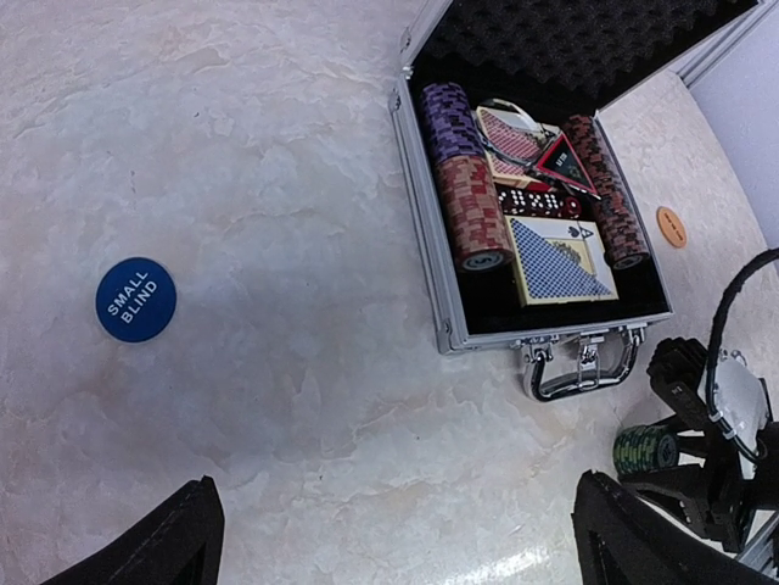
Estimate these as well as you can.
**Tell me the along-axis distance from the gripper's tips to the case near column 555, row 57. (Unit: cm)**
28.9 cm in the pointing direction.

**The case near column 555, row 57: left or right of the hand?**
Right, that's it.

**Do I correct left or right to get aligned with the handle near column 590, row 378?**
I'd say right.

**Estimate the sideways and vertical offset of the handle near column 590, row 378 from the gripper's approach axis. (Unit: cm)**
It's 13.8 cm to the right and 8.6 cm down in the gripper's frame.

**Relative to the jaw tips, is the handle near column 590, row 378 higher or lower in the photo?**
The handle near column 590, row 378 is higher in the photo.

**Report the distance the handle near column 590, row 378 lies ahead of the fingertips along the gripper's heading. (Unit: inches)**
Something like 6.1 in.

